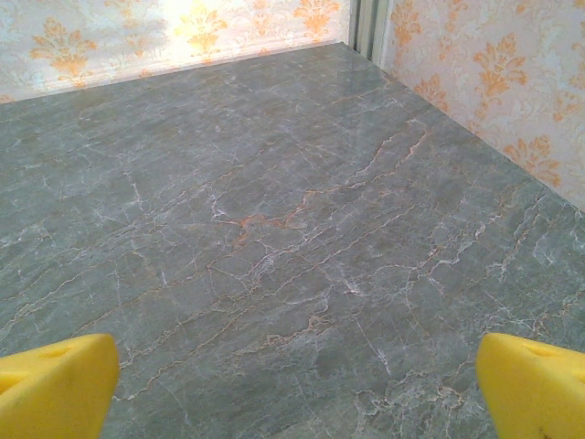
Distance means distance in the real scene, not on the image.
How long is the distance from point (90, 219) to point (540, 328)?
27.2 cm

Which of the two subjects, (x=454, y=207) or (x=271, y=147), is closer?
(x=454, y=207)

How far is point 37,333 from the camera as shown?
18.0 cm

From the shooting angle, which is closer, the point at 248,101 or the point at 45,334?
the point at 45,334

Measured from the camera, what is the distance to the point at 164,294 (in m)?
0.195

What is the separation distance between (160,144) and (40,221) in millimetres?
106

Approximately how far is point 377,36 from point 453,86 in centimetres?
13.4

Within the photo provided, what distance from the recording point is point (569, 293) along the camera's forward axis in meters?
0.190

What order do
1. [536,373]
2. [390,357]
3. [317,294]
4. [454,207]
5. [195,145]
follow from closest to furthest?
1. [536,373]
2. [390,357]
3. [317,294]
4. [454,207]
5. [195,145]

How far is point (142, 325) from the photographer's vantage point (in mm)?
182

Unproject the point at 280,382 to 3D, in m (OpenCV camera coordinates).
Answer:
(-0.007, 0.075, 0.161)

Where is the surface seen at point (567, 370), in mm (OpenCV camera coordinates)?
(53, 30, 70)

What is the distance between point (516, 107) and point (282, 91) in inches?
8.53

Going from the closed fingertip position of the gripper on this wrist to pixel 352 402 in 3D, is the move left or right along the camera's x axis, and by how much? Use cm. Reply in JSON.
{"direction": "right", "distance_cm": 2.4}

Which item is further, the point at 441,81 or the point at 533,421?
the point at 441,81

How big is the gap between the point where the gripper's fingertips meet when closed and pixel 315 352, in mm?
83

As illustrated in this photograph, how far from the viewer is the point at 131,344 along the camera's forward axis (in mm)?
175

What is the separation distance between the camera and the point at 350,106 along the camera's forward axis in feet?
1.110

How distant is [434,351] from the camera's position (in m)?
0.169

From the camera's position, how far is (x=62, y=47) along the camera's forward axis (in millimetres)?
361

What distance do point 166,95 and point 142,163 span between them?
0.115 meters

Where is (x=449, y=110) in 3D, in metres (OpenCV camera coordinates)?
(0.167, -0.116, 0.387)

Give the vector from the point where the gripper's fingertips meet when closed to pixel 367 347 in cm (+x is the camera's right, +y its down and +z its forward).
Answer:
(3.4, 2.8, 7.8)

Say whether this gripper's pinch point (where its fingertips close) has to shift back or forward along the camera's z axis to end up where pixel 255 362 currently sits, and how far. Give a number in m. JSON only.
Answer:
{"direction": "forward", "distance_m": 0.074}

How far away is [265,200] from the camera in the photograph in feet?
0.810

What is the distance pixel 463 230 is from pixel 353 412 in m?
0.132

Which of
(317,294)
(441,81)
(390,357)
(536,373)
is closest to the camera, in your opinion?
(536,373)
